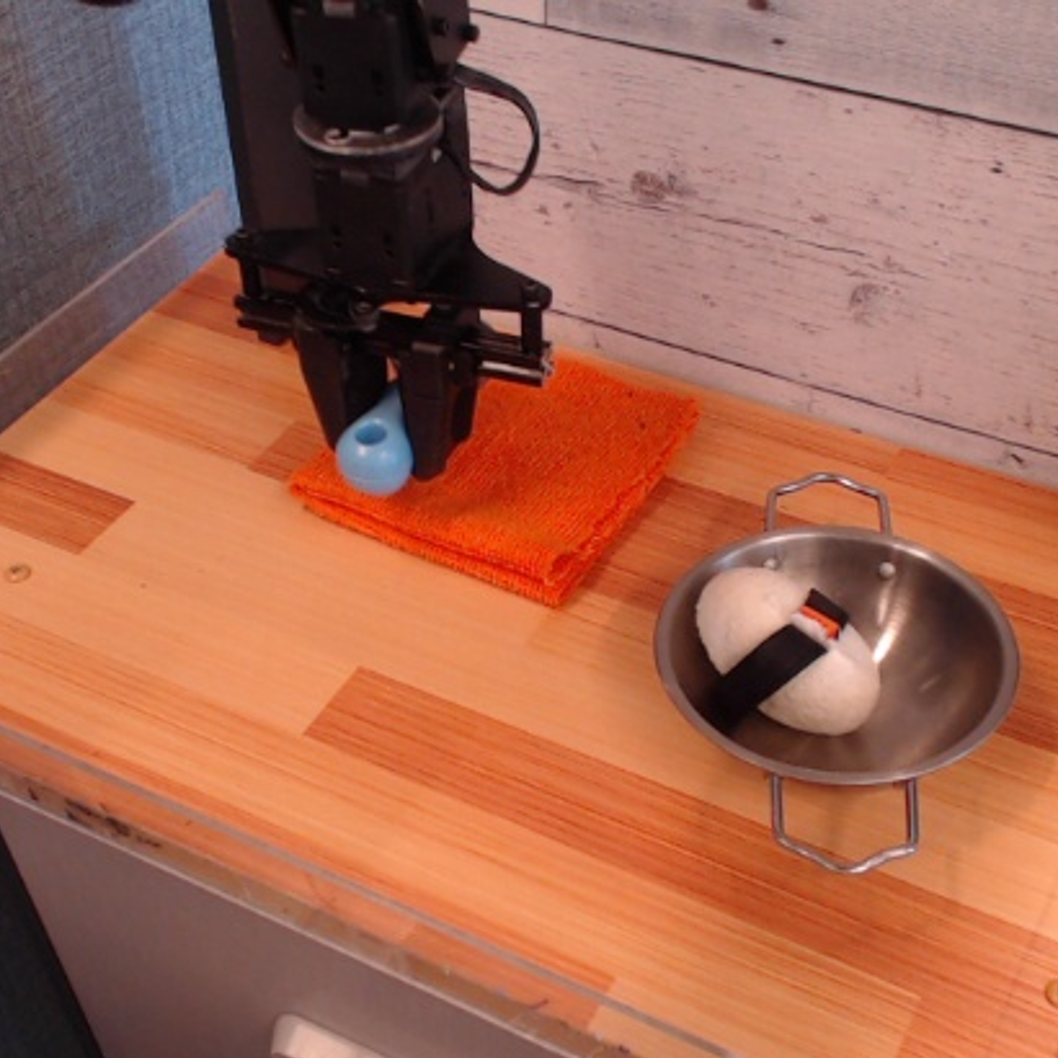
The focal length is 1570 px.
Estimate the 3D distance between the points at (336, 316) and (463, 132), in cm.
6.6
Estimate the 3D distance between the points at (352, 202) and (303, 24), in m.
0.049
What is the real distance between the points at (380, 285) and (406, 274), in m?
0.009
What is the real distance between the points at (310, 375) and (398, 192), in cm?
7.2
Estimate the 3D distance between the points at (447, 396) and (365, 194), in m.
0.063
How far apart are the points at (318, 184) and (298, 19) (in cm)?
4.6
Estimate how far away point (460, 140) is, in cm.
45.6
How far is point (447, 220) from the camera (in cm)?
46.1
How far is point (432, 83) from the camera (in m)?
0.421
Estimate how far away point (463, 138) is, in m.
0.458
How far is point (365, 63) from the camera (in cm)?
40.8
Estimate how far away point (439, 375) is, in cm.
45.9
